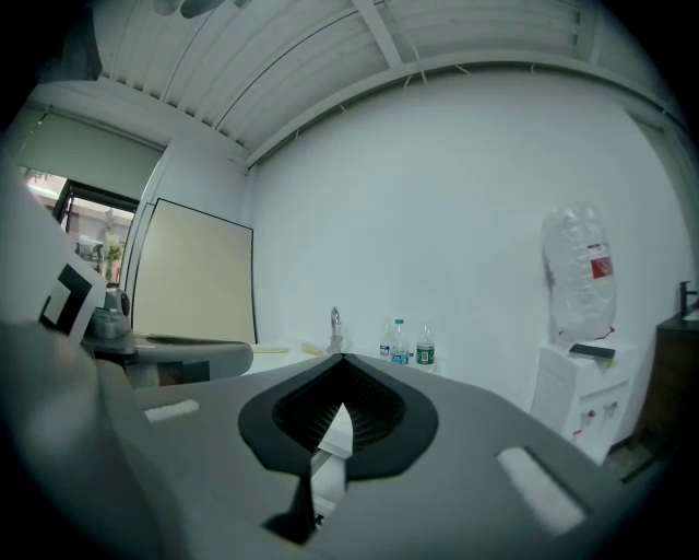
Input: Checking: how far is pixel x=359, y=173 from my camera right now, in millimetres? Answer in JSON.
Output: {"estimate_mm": 894}
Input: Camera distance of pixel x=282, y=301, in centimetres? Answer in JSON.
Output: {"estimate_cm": 109.9}
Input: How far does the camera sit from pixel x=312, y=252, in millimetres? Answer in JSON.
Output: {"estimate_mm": 1004}
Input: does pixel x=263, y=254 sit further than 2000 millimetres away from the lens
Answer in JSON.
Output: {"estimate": false}
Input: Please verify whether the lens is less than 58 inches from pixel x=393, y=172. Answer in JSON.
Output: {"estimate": true}
